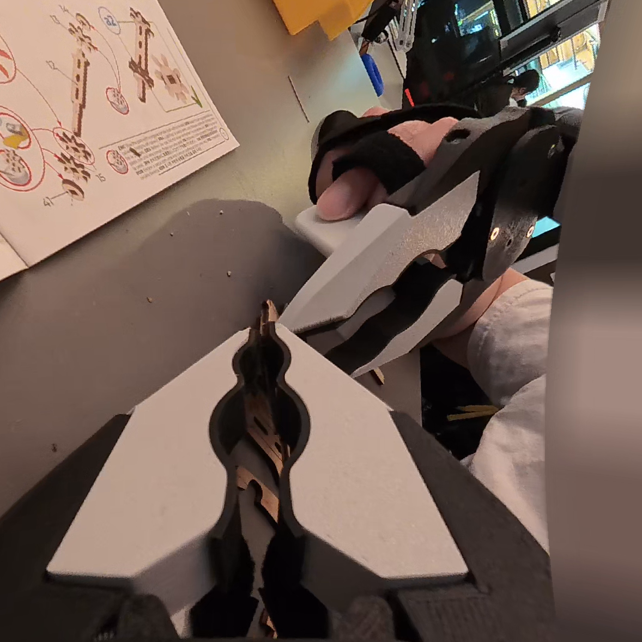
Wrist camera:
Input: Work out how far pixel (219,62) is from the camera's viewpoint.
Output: Its depth is about 256 millimetres.
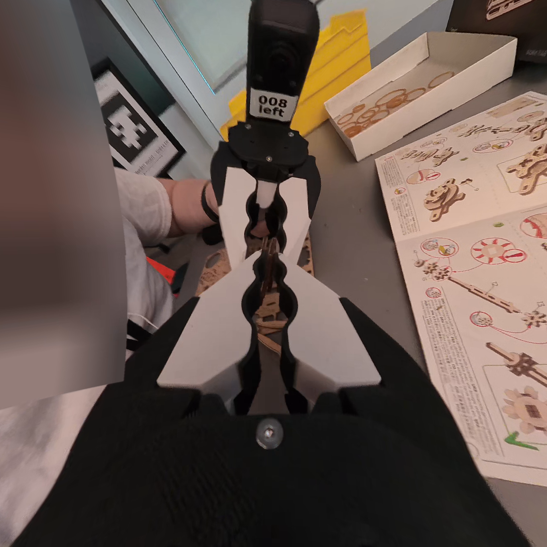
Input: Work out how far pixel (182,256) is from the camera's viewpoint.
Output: Its depth is about 2202 millimetres.
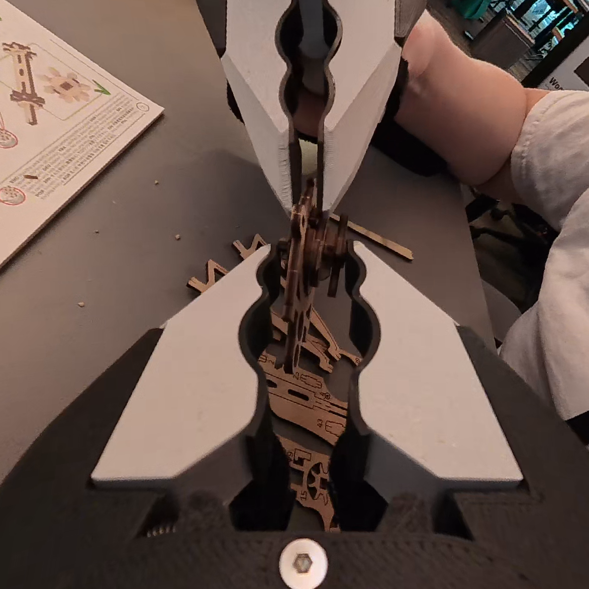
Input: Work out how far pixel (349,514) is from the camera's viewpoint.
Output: Its depth is about 172 millimetres.
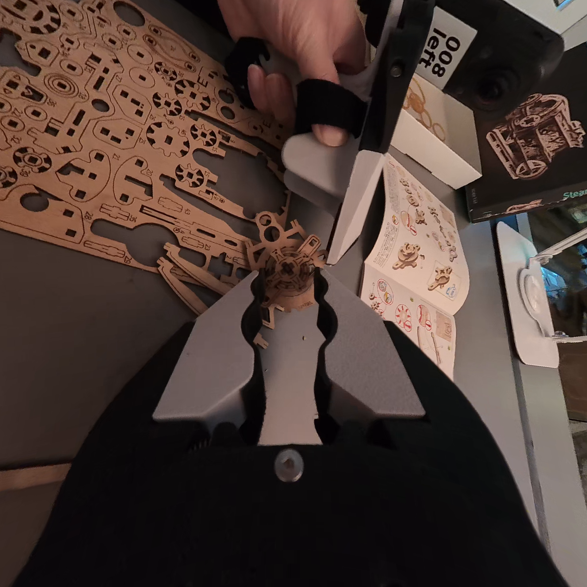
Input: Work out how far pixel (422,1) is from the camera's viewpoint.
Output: Its depth is about 123 millimetres.
